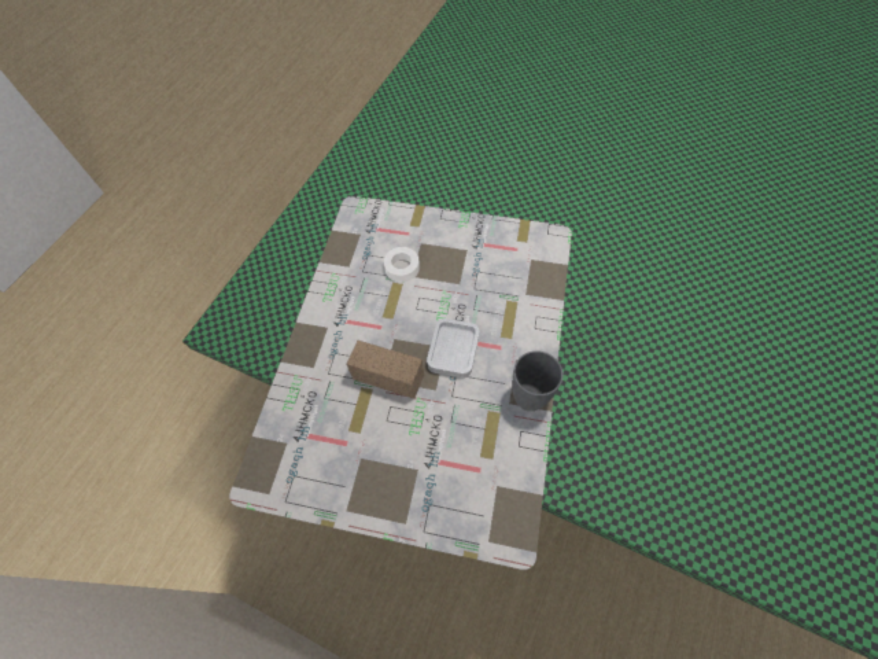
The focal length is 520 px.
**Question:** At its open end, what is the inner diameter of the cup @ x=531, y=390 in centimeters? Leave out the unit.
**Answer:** 5.7

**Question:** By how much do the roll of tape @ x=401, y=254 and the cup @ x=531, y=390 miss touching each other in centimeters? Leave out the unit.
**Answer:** 23.6

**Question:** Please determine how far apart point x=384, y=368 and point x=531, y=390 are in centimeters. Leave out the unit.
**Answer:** 20.7

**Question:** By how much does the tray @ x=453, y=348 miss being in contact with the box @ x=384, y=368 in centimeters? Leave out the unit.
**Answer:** 1.1

